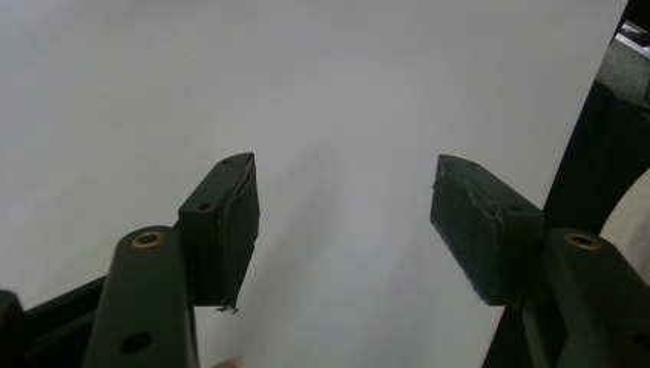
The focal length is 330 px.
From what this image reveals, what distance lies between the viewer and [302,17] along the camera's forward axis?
20.4 cm

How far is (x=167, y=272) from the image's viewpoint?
0.064m

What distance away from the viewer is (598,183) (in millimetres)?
280

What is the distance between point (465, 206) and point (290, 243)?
88 mm

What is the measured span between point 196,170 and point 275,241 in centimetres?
5.1

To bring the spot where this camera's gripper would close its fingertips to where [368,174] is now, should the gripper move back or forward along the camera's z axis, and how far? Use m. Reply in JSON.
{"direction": "forward", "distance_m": 0.067}

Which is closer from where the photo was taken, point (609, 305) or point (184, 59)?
point (609, 305)

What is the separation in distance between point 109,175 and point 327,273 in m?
0.109

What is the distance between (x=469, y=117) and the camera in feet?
0.656

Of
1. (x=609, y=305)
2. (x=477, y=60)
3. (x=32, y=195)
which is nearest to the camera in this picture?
(x=609, y=305)

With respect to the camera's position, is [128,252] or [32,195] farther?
[32,195]

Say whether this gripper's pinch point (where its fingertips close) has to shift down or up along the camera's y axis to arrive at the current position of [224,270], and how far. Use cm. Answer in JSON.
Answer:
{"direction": "down", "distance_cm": 2.5}

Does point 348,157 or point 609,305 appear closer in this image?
point 609,305

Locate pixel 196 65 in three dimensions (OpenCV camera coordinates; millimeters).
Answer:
(-69, -65, 179)

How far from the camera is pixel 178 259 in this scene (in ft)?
0.220

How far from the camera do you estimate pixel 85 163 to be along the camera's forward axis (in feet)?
0.497

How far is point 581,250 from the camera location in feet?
0.220

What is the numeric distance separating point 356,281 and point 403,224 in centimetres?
3.8

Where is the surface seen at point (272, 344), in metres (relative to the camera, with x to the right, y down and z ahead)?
(-0.022, 0.067, 0.139)

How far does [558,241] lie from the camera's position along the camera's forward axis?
0.228ft

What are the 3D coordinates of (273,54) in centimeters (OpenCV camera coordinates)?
(-3.0, -7.5, 19.1)

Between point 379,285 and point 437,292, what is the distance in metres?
0.029

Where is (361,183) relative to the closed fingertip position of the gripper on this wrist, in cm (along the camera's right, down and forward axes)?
(1.4, 0.4, 6.5)

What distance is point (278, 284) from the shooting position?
0.486 feet

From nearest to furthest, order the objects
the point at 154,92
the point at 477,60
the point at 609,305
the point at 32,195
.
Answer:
the point at 609,305, the point at 32,195, the point at 154,92, the point at 477,60

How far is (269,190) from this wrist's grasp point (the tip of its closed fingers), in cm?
6.4

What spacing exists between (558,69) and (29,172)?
313 millimetres
